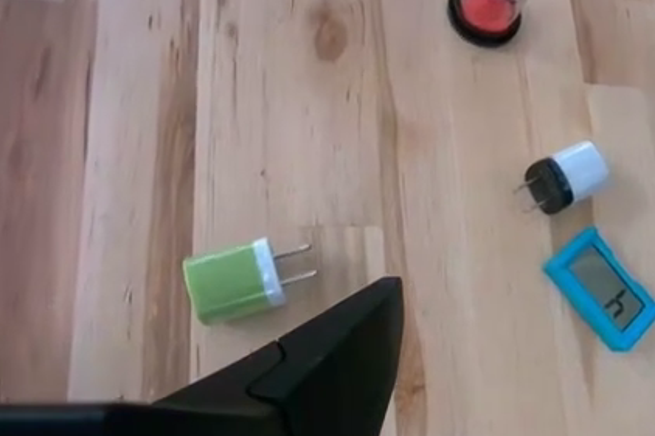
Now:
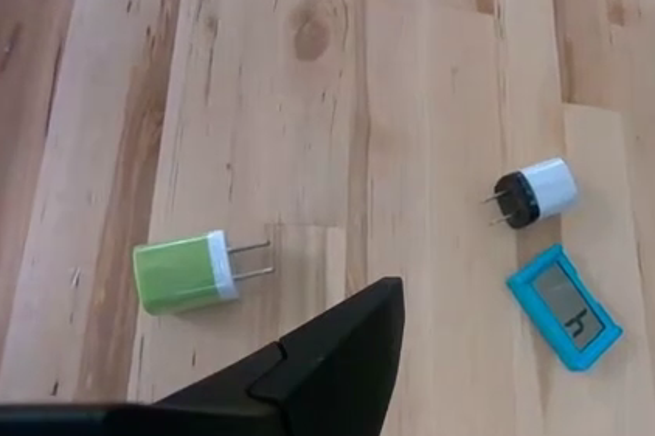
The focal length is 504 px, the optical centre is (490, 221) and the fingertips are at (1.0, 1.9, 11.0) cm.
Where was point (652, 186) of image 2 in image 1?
out of view
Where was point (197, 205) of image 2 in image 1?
[237, 215]
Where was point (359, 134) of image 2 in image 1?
[386, 131]
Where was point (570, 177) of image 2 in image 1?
[600, 159]
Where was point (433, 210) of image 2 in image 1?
[466, 202]
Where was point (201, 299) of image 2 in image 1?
[251, 307]
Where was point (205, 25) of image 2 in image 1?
[226, 34]
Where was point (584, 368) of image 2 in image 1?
[627, 348]
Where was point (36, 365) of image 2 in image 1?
[101, 380]
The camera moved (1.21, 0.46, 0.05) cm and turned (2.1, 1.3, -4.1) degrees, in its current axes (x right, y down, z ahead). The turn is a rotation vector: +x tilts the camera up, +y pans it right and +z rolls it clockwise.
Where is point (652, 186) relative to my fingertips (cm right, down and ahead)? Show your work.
Match in image 1: out of view, so can't triangulate
Depth by eye ~ 33.4 cm
Right of the camera = (x - centre x) * depth / focal length = (652 - 490) * 33.4 / 504 = 10.7 cm
Down from the camera = (y - centre y) * depth / focal length = (186 - 221) * 33.4 / 504 = -2.3 cm
Offset = (right, down, depth) - fingertips = (10.7, -2.3, 33.4) - (1.0, 1.9, 11.0) = (9.7, -4.2, 22.4) cm
Would the fingertips close on that exact spot? no
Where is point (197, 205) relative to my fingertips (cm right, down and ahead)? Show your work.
Match in image 1: (237, 215)
Lens distortion: small
Corrected for the turn = (237, 215) rotated by (-2.1, -1.3, 4.1) degrees = (223, 215)
Shift in x = 223 - 197 = 26 px
Pixels from centre = 223 - 490 = -267 px
Depth = (focal length * move right - pixels from centre * move ahead) / shift = (504 * 1.21 - (-267) * 0.05) / 26 = (609.84 - (-13.35)) / 26 = 623.19 / 26 = 24.0 cm
Right of the camera ~ -14.1 cm
Down from the camera ~ -0.8 cm
Offset = (right, down, depth) - fingertips = (-14.1, -0.8, 24.0) - (1.0, 1.9, 11.0) = (-15.1, -2.7, 13.0) cm
Would the fingertips close on that exact spot? no
